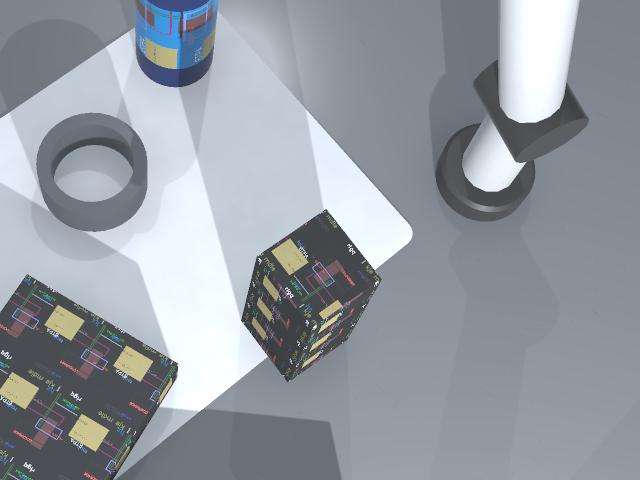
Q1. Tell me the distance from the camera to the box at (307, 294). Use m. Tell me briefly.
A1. It's 0.988 m away.

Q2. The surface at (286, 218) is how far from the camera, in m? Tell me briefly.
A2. About 1.212 m.

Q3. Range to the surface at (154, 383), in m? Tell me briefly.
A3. Roughly 1.088 m from the viewpoint.

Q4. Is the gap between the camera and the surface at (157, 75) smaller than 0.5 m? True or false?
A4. false

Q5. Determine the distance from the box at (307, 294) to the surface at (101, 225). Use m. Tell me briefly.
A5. ~0.271 m

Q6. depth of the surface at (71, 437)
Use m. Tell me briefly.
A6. Roughly 1.065 m.

